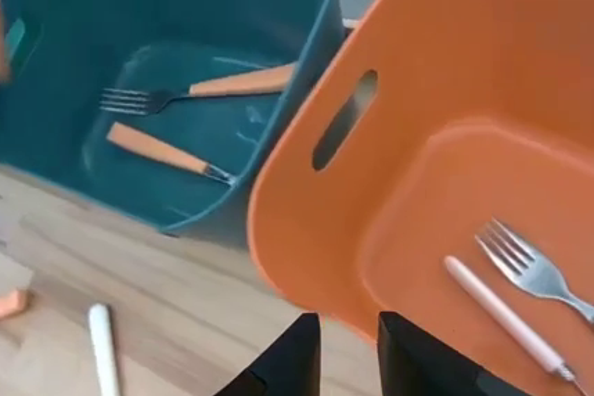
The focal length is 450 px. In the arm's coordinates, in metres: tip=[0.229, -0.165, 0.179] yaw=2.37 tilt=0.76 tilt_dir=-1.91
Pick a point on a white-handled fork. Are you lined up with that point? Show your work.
White-handled fork: pixel (565, 295)
Where the gripper would land if it went straight down: (438, 368)
Offset right in the image ≈ 0.074 m
Offset up in the image ≈ 0.039 m
Image right, in the arm's axes = (cos(yaw), sin(yaw)) = (cos(2.37), sin(2.37)) = (-0.717, 0.697)
Image up, in the arm's axes = (-sin(yaw), cos(yaw)) = (-0.697, -0.717)
Move = offset right × image right + offset up × image up = 0.074 × (-0.717, 0.697) + 0.039 × (-0.697, -0.717) = (-0.080, 0.024) m
Target = tip + move = (0.229, -0.165) + (-0.080, 0.024) = (0.149, -0.141) m
Distance to move = √((-0.080)² + 0.024²) = 0.084 m
Lined up (within 0.02 m)? 0.084 ≥ 0.02, so no
